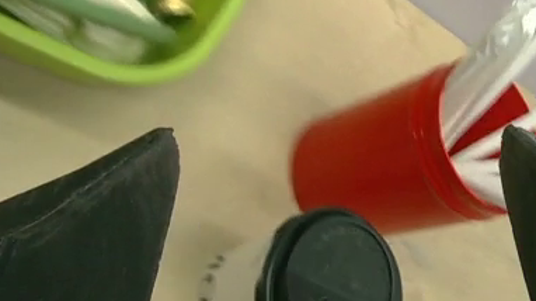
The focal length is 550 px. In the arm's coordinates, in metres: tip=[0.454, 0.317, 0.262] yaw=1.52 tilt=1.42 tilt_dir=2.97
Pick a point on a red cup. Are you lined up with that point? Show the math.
Red cup: pixel (375, 159)
Spot straight below the gripper: (83, 267)
Gap right in the picture ≈ 0.142 m
Gap up in the picture ≈ 0.069 m
Picture right, in the arm's axes = (cos(yaw), sin(yaw)) = (cos(1.52), sin(1.52)) = (0.051, 0.999)
Picture up, in the arm's axes = (-sin(yaw), cos(yaw)) = (-0.999, 0.051)
Move = gap right * picture right + gap up * picture up = 0.142 * (0.051, 0.999) + 0.069 * (-0.999, 0.051) = (-0.062, 0.145) m
Target = tip + move = (0.454, 0.317) + (-0.062, 0.145) = (0.392, 0.462) m
Length of the move = sqrt((-0.062)^2 + 0.145^2) = 0.158 m
Lined up (within 0.02 m)? 0.158 >= 0.02, so no
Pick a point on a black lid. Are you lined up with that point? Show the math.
Black lid: pixel (327, 297)
Spot straight below the gripper: (83, 267)
Gap right in the picture ≈ 0.085 m
Gap up in the picture ≈ -0.023 m
Picture right, in the arm's axes = (cos(yaw), sin(yaw)) = (cos(1.52), sin(1.52)) = (0.051, 0.999)
Picture up, in the arm's axes = (-sin(yaw), cos(yaw)) = (-0.999, 0.051)
Move = gap right * picture right + gap up * picture up = 0.085 * (0.051, 0.999) + (-0.023) * (-0.999, 0.051) = (0.027, 0.084) m
Target = tip + move = (0.454, 0.317) + (0.027, 0.084) = (0.481, 0.401) m
Length of the move = sqrt(0.027^2 + 0.084^2) = 0.088 m
Lined up (within 0.02 m)? 0.088 >= 0.02, so no
